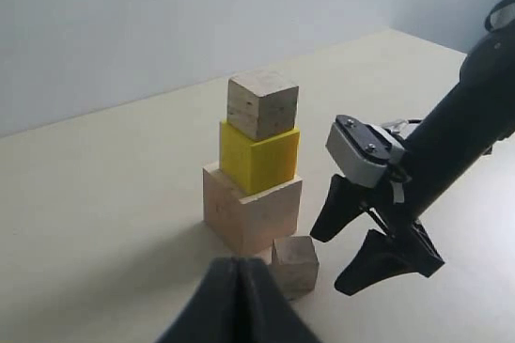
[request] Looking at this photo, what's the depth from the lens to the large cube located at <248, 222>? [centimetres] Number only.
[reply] 48.1
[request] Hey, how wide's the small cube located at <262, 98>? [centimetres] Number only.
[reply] 6.7
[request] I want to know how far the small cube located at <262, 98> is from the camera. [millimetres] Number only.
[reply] 421
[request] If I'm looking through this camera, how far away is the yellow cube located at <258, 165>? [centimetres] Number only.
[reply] 46.0
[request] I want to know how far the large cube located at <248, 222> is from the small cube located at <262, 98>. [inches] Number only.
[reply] 5.3
